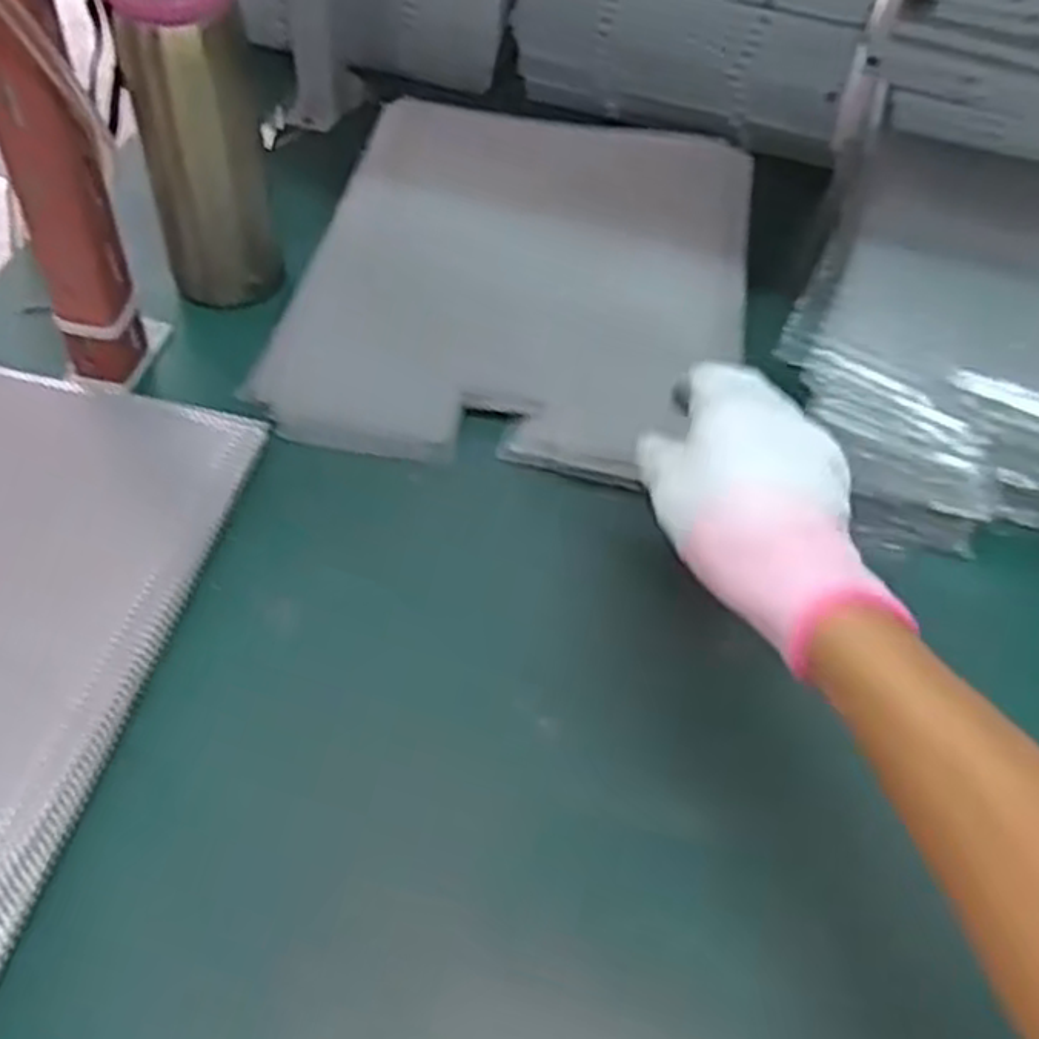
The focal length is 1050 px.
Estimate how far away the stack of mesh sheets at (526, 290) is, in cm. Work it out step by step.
Endpoints: (295, 287), (744, 347)
Actual size ≈ 28.7 cm
Size in pixels = √((744 - 295)² + (347 - 287)²) = 453 px
Distance = focal length × actual size / size in pixels = 1050 × 28.7 / 453 = 66.5 cm
